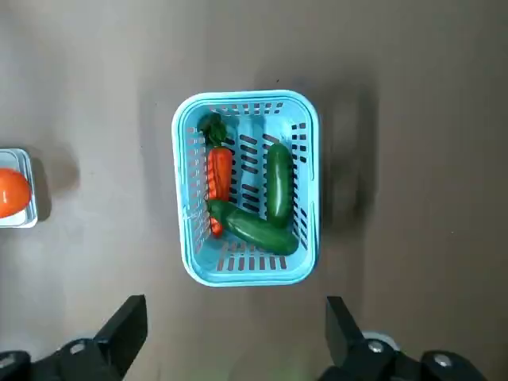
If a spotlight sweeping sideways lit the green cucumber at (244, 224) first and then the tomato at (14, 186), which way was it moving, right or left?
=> Left.
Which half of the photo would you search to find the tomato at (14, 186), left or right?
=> Left.
